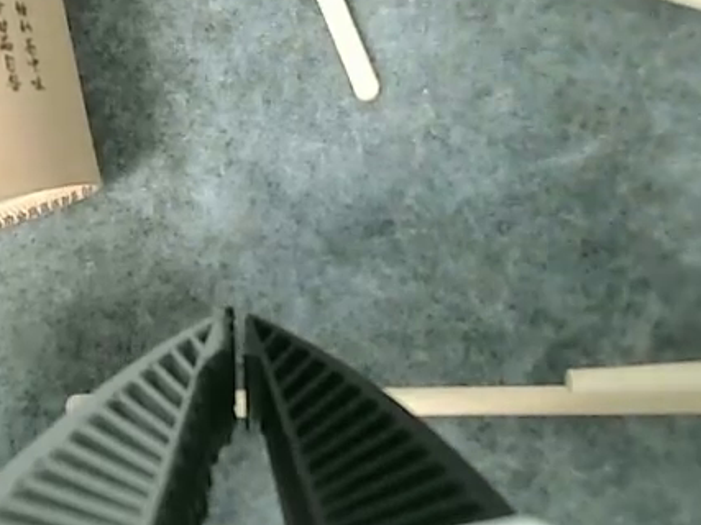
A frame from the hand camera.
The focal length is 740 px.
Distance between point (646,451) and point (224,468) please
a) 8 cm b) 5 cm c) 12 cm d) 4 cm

a) 8 cm

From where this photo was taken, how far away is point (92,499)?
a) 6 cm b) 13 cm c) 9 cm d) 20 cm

c) 9 cm

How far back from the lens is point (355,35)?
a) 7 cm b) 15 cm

b) 15 cm

